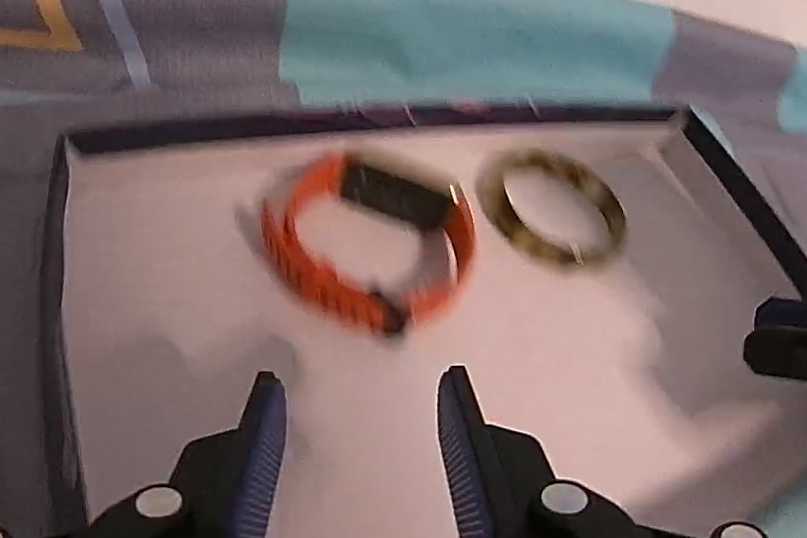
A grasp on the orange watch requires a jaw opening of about 7.6 centimeters.
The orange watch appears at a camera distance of 21.3 centimeters.
